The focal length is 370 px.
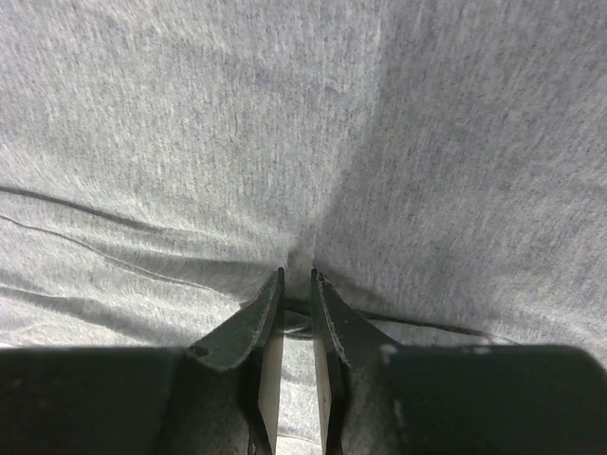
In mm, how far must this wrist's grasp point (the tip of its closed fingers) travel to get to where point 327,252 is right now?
17

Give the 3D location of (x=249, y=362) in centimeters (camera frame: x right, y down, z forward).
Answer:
(-0.9, 2.2, 6.1)

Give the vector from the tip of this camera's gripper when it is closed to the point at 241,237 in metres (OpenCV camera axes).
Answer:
(-0.023, -0.017, 0.005)

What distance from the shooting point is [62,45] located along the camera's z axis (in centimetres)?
12.0

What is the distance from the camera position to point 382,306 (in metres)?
0.160

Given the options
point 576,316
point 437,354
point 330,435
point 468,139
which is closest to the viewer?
point 437,354

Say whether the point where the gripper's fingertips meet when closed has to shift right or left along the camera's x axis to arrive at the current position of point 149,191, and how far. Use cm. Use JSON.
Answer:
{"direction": "left", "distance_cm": 5.9}

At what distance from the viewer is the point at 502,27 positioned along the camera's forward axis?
0.300 ft

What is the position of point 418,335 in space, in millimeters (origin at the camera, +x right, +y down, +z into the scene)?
(52, 47, 164)

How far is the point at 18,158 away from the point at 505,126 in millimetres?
182

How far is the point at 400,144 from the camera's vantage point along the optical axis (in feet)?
0.385

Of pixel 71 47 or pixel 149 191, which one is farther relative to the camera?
pixel 149 191

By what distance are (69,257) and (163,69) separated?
0.123 meters

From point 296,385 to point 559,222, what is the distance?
16.3 cm

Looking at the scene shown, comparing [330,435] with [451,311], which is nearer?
[330,435]

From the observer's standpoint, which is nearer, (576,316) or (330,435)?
(330,435)

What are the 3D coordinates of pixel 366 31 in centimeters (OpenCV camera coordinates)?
(1.8, -5.4, 10.0)

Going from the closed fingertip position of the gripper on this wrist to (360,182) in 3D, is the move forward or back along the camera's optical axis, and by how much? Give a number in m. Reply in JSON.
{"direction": "back", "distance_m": 0.020}

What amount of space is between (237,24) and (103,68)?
0.165ft

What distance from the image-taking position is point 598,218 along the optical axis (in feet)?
0.377

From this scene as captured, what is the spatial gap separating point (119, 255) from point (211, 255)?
0.048 m

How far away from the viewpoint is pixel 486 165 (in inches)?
4.52

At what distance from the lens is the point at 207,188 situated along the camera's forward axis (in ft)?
0.468

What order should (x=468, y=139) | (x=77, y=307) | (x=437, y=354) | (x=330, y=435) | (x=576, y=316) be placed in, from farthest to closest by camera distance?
(x=77, y=307) > (x=576, y=316) > (x=468, y=139) > (x=330, y=435) > (x=437, y=354)

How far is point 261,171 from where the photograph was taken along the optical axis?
0.135 meters

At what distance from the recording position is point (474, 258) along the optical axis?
0.136 meters

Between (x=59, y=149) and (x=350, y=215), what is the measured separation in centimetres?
11.7
